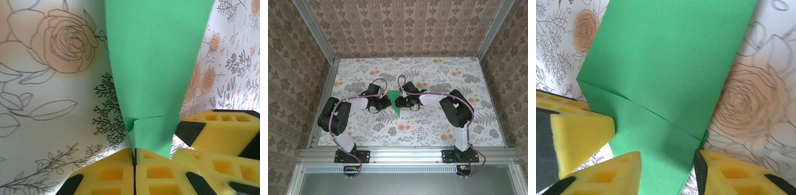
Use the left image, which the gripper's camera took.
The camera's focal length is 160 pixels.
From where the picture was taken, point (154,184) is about 2.3 in away.
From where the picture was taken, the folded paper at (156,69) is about 4.1 in away.
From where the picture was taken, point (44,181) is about 3.1 in away.
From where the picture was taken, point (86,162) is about 3.6 in away.
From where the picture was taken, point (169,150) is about 5.5 in away.
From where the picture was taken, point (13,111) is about 2.5 in away.
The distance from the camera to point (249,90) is 11.4 in.
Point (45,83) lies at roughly 2.7 in from the camera.
